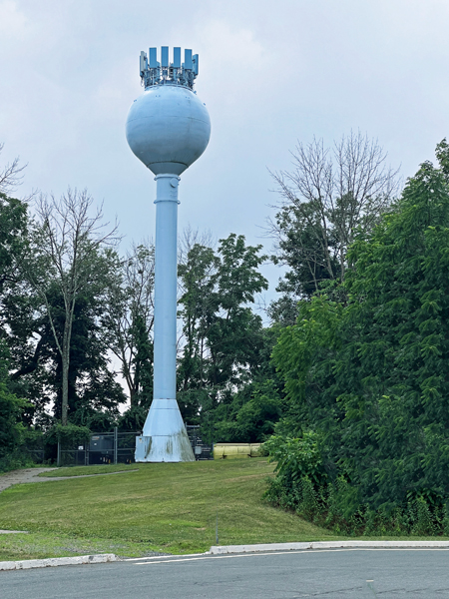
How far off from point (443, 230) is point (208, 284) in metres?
40.8

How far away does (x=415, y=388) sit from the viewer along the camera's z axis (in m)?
22.1

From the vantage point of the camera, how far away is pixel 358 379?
23.5 metres

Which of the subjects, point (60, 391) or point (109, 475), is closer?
point (109, 475)

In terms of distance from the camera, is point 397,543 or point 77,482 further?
point 77,482

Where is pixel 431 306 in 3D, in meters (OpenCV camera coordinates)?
(5.57, 0.20, 21.52)

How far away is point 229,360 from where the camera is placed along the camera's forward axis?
62.1 m

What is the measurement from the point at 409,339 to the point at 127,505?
31.0 ft

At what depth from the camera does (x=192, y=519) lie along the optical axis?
68.0ft

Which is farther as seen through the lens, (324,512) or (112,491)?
(112,491)

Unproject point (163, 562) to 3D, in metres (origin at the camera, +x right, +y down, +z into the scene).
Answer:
(-0.92, 3.92, 11.94)

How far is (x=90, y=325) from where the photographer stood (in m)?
60.4

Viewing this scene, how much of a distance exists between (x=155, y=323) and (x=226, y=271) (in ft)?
59.2

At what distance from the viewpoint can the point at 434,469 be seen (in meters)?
20.8

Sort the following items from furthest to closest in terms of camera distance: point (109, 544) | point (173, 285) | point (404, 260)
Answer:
point (173, 285) → point (404, 260) → point (109, 544)

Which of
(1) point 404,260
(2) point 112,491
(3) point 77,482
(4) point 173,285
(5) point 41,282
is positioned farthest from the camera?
(5) point 41,282

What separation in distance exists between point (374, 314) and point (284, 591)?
15115 mm

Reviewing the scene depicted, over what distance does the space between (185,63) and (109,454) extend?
24.4 m

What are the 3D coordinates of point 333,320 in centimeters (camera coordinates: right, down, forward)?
(340, 67, 2491)

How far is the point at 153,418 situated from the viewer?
43781mm

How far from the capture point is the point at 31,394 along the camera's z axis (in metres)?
58.4

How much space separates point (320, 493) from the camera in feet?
77.4

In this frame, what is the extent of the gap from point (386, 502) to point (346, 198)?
26593 mm
